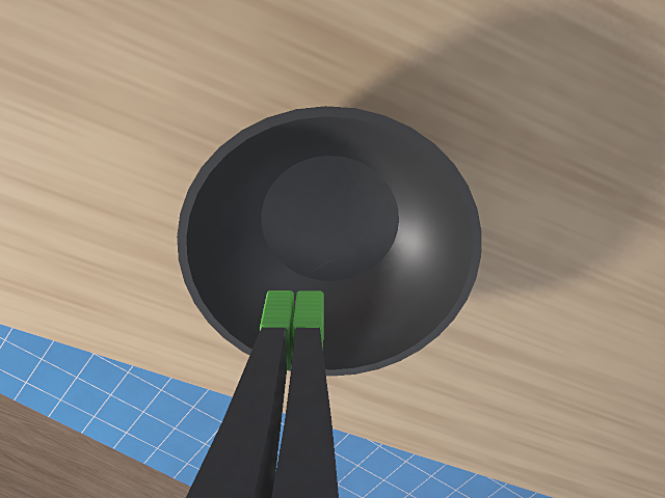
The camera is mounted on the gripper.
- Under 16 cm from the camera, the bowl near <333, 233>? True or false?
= False
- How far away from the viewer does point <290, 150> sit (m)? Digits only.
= 0.188
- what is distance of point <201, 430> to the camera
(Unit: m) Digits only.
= 0.262
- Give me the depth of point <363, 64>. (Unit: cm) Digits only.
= 18.3
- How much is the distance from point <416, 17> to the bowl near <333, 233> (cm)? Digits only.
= 8.0
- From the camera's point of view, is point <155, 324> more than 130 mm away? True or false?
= True
